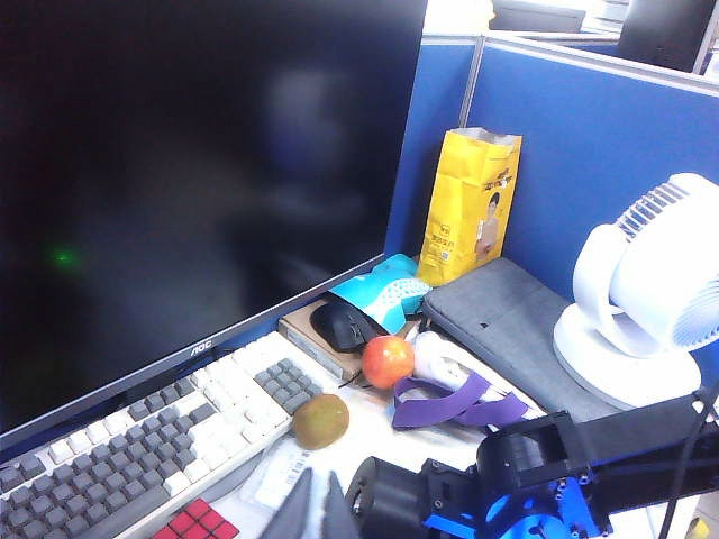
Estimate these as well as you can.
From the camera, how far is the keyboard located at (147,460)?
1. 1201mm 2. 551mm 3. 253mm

2

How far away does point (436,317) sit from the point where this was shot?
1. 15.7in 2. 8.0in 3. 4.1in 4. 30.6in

4

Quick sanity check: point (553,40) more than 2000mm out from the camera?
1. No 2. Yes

1

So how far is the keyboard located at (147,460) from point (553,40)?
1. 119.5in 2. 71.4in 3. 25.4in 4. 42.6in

4

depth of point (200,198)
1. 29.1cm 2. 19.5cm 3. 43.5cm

3

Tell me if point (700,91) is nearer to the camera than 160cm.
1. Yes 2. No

1

